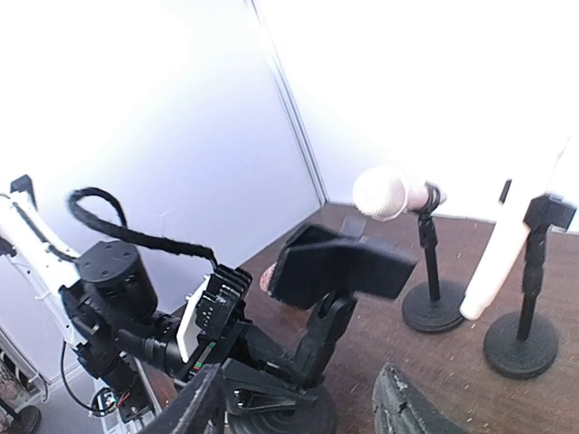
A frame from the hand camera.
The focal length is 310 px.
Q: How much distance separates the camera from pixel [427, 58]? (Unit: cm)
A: 54.6
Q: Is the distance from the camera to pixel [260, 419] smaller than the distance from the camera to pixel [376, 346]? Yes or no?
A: Yes.
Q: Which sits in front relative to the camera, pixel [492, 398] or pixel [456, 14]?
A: pixel [492, 398]
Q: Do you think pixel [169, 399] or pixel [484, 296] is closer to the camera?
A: pixel [484, 296]
